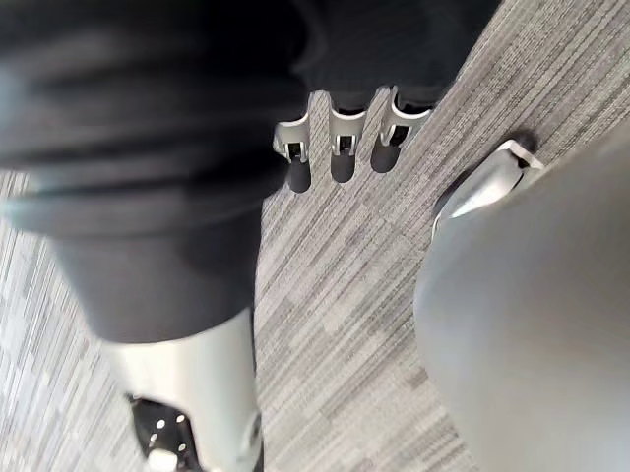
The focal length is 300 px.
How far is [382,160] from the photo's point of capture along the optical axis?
21.2cm

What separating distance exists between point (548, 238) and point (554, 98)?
1.609ft

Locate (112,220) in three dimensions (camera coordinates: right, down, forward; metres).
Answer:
(-0.028, -0.004, 0.042)

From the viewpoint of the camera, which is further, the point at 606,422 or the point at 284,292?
the point at 284,292

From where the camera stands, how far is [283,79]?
6.6cm

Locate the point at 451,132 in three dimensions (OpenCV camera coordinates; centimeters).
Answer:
(27.0, -21.6, 55.6)

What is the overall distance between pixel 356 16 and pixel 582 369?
165 millimetres

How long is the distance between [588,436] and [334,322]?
60.3 cm

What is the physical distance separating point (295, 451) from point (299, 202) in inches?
26.99

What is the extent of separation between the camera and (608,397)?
0.118 meters

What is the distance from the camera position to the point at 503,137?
1.720ft

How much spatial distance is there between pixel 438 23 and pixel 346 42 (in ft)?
0.083

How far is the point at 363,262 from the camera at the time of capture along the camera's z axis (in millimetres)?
664

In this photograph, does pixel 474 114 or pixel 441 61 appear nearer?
pixel 441 61

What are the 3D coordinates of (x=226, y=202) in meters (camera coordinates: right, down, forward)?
(-0.013, -0.007, 0.046)

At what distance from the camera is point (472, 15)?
7.8 cm

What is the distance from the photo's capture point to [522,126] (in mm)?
512

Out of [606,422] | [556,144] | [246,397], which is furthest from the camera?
[556,144]

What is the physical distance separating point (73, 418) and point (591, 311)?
1906mm

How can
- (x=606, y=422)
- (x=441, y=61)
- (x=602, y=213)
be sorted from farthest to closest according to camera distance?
(x=602, y=213) > (x=606, y=422) > (x=441, y=61)

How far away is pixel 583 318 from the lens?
5.25 inches

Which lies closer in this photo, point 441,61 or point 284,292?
point 441,61

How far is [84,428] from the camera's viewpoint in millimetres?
1343
